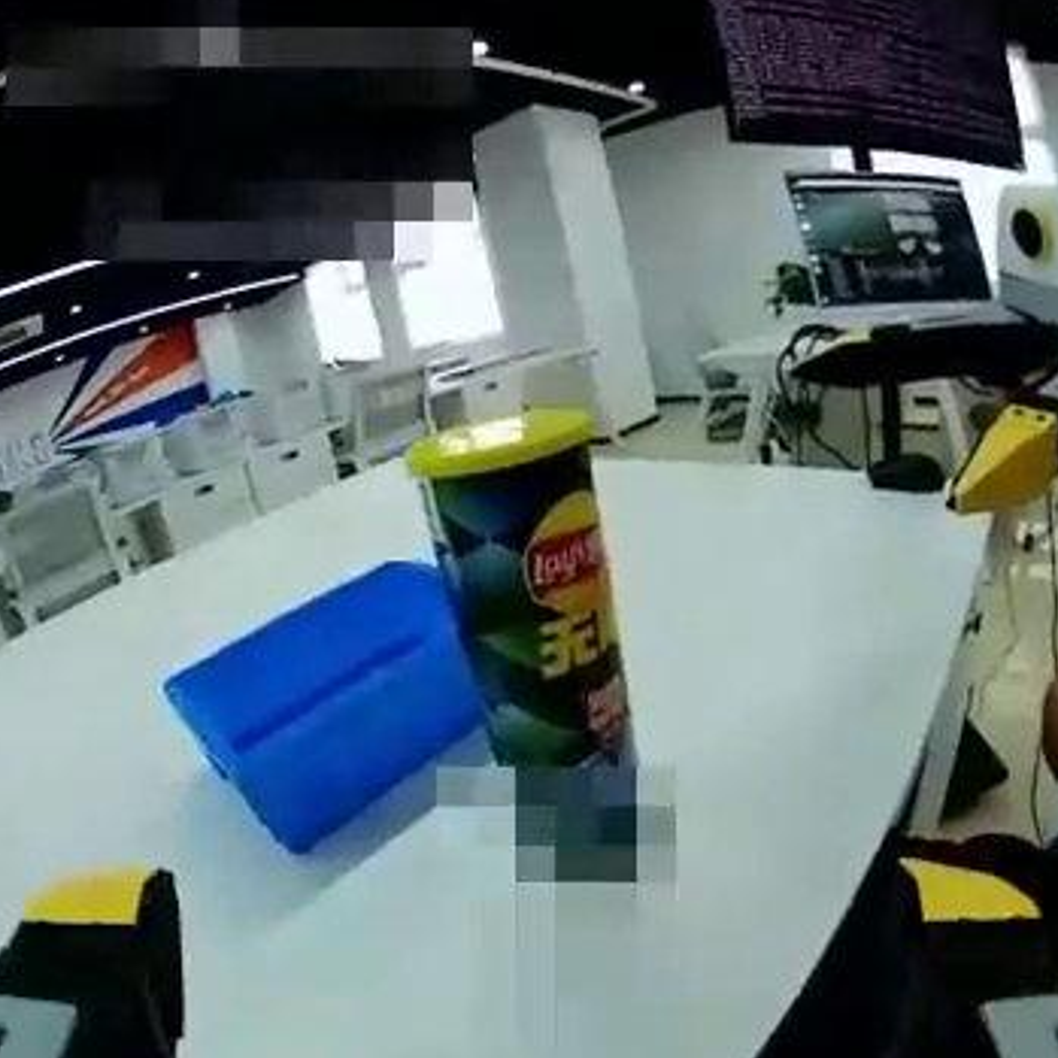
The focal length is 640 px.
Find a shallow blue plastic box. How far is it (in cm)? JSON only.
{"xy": [344, 650], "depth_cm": 50.1}
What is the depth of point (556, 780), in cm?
26.5
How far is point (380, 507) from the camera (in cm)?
104.0
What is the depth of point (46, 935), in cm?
6.1
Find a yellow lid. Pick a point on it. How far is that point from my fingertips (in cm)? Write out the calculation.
Where the fingertips would meet: pixel (518, 818), depth ≈ 12.4 cm
Yellow lid: pixel (486, 447), depth ≈ 21.2 cm
Forward = object depth - fingertip depth = 21.2 - 12.4 = 8.8 cm
Right of the fingertips ≈ -1.3 cm
Down from the fingertips ≈ -9.2 cm
Total distance = sqrt(forward^2 + right^2 + down^2) = sqrt(8.8^2 + (-1.3)^2 + (-9.2)^2) = 12.8 cm
